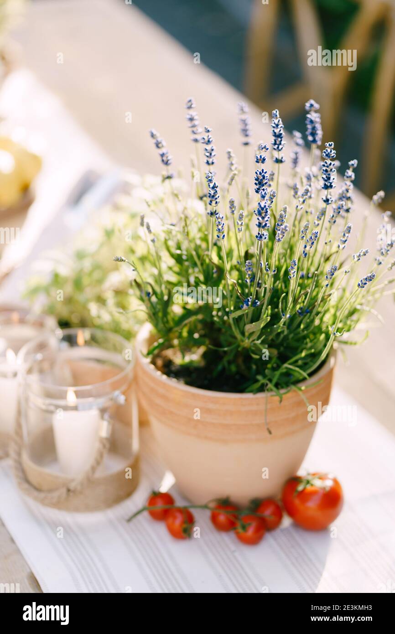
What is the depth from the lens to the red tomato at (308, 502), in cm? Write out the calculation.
Opposite edges: (281, 502), (343, 502)
True span across the view ≈ 5.5 cm
Apparent span = 343 − 281 = 62 px
Focal length ≈ 1370 px
Distance from the camera = focal length × true span / apparent span = 1370 × 5.5 / 62 = 121.5 cm
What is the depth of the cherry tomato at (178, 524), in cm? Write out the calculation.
Opposite edges: (179, 507), (179, 540)
True span across the view ≈ 2.9 cm
Apparent span = 540 − 507 = 33 px
Distance from the camera = focal length × true span / apparent span = 1370 × 2.9 / 33 = 120.4 cm
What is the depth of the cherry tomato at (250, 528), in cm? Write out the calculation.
Opposite edges: (234, 530), (266, 530)
True span across the view ≈ 2.9 cm
Apparent span = 266 − 234 = 32 px
Distance from the camera = focal length × true span / apparent span = 1370 × 2.9 / 32 = 124.2 cm
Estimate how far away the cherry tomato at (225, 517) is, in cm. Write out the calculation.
Opposite edges: (224, 501), (224, 532)
True span across the view ≈ 2.8 cm
Apparent span = 532 − 501 = 31 px
Distance from the camera = focal length × true span / apparent span = 1370 × 2.8 / 31 = 123.7 cm
